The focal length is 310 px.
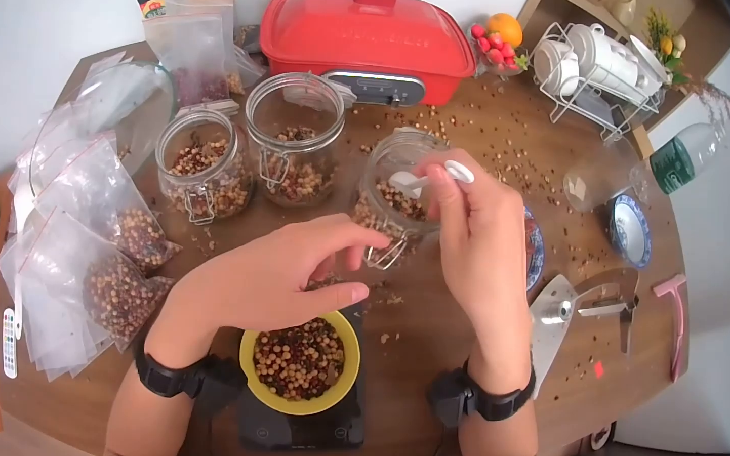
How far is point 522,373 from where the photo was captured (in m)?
0.21

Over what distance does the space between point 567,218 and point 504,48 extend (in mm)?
321

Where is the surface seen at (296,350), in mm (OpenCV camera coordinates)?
(-68, 126, 299)

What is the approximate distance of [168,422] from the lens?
18.9 centimetres

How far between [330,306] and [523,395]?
188 millimetres

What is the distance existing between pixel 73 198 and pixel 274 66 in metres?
0.32

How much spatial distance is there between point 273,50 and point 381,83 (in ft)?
0.52

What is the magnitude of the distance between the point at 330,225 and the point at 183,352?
0.15m

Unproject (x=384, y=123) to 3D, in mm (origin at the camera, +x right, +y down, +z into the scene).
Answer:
(34, -162, 467)

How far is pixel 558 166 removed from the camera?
0.51m

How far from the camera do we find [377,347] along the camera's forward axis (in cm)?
36.0

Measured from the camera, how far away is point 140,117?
0.39m

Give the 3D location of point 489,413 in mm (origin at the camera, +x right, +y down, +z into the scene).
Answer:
(117, 158, 223)

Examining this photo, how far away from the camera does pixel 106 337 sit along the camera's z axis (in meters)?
0.28

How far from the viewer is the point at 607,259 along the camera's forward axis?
1.539ft

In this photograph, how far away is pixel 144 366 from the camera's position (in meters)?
0.18

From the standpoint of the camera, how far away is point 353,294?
0.23 m
